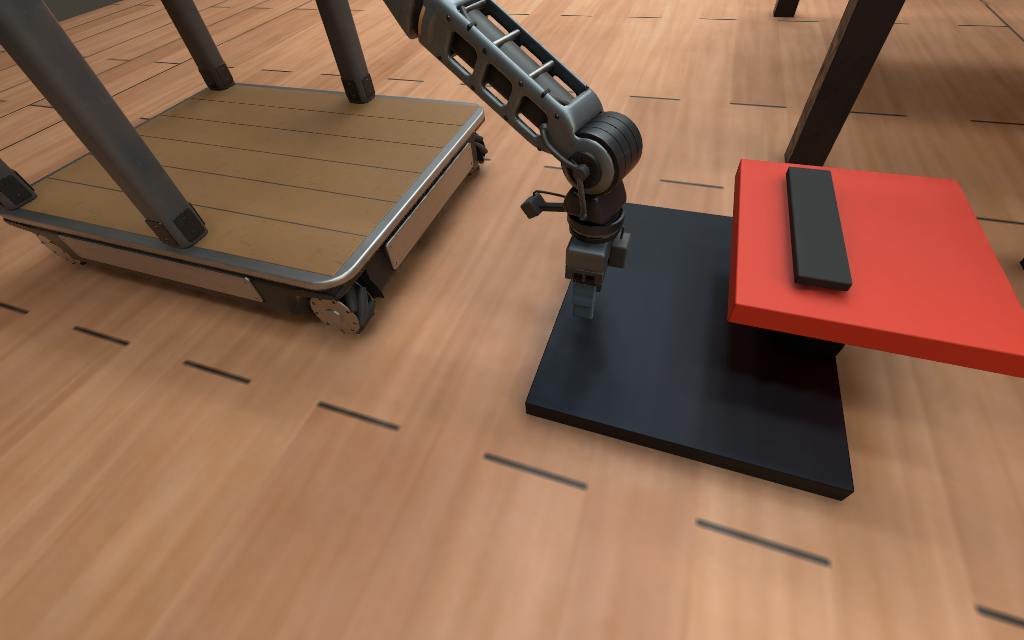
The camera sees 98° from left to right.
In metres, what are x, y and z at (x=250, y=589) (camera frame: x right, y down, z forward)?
(-0.288, 0.297, 0.489)

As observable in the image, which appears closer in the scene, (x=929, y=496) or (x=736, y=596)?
(x=736, y=596)

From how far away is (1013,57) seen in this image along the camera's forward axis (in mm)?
1231

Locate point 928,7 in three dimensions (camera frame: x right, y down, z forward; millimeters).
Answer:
(1438, -1079, 1534)

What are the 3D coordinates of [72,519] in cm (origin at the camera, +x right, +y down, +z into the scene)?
(-54.9, 24.9, 55.5)

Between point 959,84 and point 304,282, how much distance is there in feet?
5.37

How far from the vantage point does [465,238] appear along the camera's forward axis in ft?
2.85

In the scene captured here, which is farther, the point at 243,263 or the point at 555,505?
the point at 243,263

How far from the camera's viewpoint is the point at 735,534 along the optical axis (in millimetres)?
492

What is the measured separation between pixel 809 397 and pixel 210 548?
750mm

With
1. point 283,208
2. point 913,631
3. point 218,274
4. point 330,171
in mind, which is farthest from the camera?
point 330,171

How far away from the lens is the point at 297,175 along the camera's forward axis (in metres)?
0.80

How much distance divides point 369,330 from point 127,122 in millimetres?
405

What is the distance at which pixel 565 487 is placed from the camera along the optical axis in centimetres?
53.9

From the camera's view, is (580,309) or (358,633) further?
(580,309)

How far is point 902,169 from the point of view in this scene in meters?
0.92

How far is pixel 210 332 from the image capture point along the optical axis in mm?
750

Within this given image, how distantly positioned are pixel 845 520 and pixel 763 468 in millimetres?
99

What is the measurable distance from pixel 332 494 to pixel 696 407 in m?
0.47

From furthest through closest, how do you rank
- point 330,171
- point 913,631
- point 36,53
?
1. point 330,171
2. point 36,53
3. point 913,631

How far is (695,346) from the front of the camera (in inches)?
24.65

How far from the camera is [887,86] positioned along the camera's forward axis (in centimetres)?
116.9

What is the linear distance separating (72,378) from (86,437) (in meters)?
0.14
